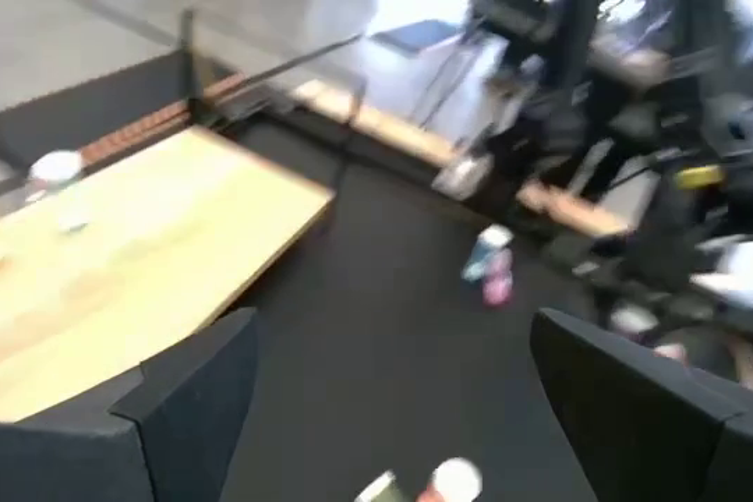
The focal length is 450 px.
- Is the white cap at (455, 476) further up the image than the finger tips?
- No.
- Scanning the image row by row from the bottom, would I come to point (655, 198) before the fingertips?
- No.
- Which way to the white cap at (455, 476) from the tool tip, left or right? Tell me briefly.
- It's right for the white cap at (455, 476).
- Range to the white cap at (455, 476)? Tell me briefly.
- I'd estimate 28.6 centimetres.
